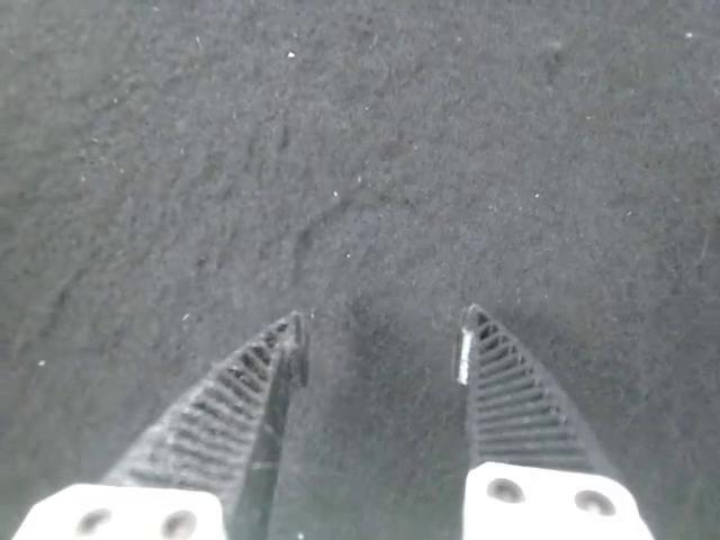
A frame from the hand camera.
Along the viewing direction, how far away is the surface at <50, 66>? roughly 6.1 inches
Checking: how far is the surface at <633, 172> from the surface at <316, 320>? roughly 4.1 inches
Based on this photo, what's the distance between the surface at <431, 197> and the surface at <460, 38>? roughly 2.0 inches
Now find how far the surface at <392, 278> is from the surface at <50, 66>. roughly 4.8 inches
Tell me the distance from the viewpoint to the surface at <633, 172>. roughly 6.0 inches
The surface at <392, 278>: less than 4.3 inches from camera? no
